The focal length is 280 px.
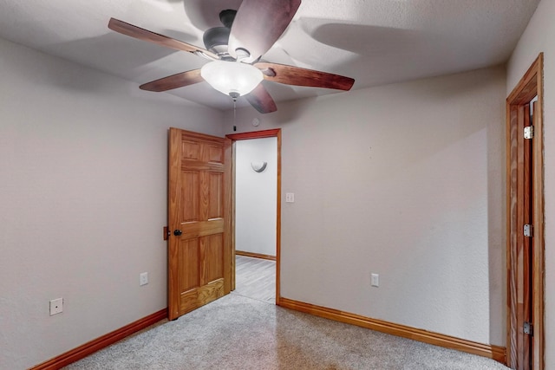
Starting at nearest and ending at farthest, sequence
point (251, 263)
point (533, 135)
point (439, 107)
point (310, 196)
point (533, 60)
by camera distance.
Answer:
1. point (533, 60)
2. point (533, 135)
3. point (439, 107)
4. point (310, 196)
5. point (251, 263)

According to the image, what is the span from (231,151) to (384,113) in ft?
6.13

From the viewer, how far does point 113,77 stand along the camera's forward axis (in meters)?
2.41

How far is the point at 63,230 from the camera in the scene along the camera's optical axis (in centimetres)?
210

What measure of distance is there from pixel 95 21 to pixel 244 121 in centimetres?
192

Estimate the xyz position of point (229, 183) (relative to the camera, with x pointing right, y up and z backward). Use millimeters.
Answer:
(-609, 22, -3545)

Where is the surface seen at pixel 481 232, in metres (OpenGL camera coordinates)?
(1.63, -0.38, -2.23)

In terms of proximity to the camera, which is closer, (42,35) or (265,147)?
(42,35)

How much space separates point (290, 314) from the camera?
2.93 meters

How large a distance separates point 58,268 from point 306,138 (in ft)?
7.94

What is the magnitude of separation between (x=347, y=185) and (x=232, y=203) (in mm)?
1535

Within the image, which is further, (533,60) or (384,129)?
(384,129)

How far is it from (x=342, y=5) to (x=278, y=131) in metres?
1.78

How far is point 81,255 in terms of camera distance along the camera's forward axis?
2203mm

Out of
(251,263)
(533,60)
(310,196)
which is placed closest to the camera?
(533,60)

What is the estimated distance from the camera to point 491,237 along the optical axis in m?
2.20

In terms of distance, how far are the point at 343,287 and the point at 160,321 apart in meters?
1.85

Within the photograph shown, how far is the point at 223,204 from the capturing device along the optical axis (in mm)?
3453

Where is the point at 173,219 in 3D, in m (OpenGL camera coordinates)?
(-1.04, -0.35, -2.81)

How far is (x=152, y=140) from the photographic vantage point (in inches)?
108

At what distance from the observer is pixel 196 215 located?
10.1 feet

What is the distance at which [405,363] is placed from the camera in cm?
214

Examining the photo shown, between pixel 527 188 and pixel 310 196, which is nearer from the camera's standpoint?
pixel 527 188
